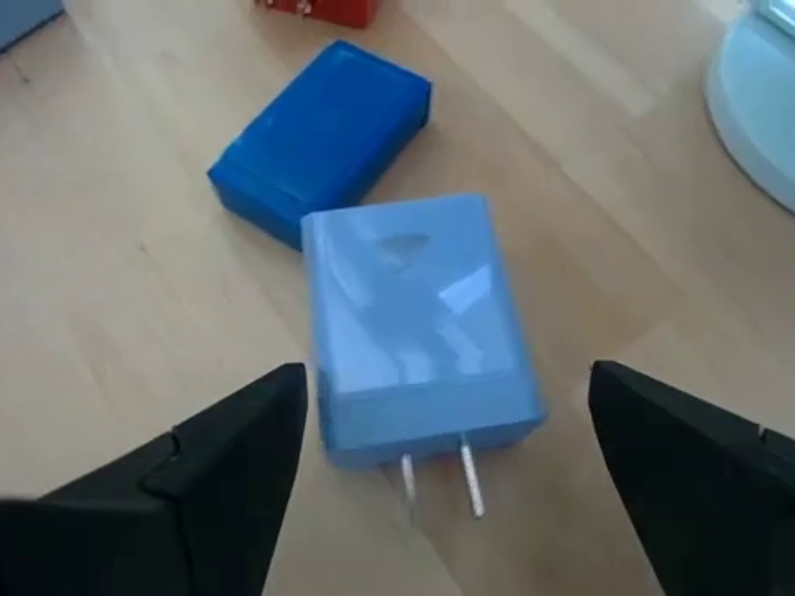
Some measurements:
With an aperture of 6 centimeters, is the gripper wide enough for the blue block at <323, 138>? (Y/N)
Y

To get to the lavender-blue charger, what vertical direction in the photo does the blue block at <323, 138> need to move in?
Down

